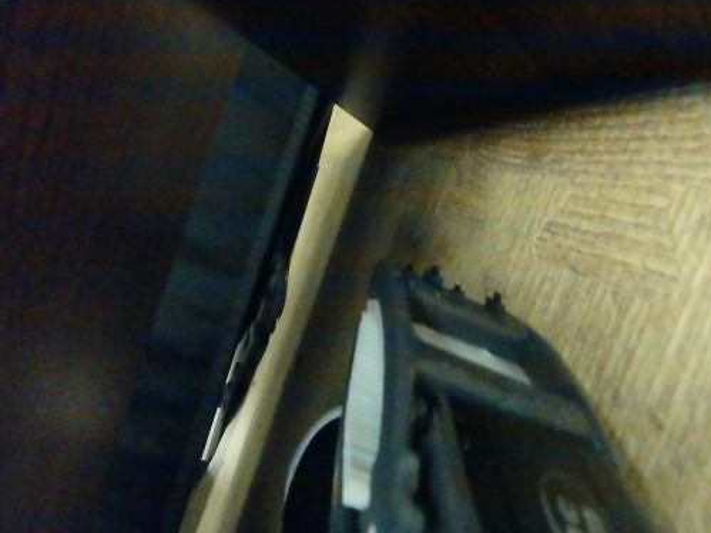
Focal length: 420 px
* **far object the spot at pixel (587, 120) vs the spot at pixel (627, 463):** the spot at pixel (587, 120)
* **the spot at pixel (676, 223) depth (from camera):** 70 millimeters
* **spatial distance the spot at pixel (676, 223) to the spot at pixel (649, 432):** 33 millimeters
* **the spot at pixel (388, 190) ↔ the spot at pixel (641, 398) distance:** 153 millimeters
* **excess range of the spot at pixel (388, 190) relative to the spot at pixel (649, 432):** 140 millimeters
